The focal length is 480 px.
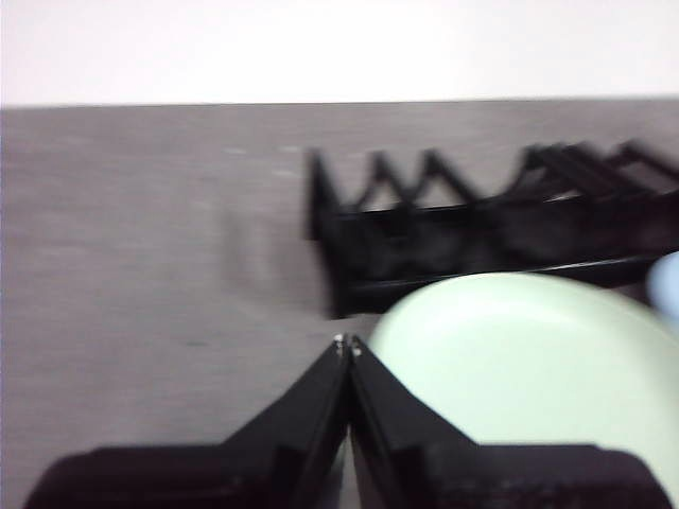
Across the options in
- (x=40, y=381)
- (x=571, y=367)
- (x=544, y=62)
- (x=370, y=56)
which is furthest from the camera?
(x=544, y=62)

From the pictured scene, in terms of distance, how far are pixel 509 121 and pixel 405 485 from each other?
0.744 metres

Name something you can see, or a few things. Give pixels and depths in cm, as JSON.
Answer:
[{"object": "green plate", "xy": [530, 365], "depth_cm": 30.5}]

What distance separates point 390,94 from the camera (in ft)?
2.636

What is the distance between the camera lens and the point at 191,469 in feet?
0.177

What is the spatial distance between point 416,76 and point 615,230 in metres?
0.519

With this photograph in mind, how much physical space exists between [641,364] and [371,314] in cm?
17.1

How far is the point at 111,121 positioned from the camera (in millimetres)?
631

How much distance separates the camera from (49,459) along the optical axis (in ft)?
0.760

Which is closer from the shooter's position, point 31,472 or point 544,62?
point 31,472

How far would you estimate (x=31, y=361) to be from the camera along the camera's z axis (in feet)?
0.918

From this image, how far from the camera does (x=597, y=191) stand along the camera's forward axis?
1.162 ft

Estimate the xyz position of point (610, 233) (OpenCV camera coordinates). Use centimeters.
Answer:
(19.8, -1.6, 36.6)

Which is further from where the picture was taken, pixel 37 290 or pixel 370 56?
pixel 370 56

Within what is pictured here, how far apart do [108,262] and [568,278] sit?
1.149ft

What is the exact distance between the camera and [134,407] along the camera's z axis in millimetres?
258

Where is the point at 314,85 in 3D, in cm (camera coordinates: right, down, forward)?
(-5.3, -27.0, 76.7)

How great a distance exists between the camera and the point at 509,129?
2.281ft
